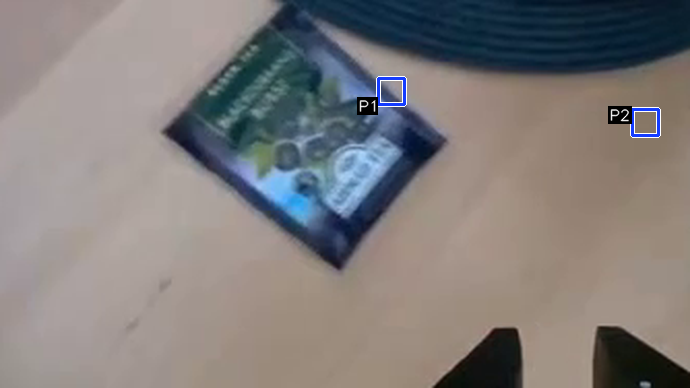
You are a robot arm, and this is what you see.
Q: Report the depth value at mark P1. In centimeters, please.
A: 25.6
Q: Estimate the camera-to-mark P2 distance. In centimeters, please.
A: 26.6
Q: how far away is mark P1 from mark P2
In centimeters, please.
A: 10.8
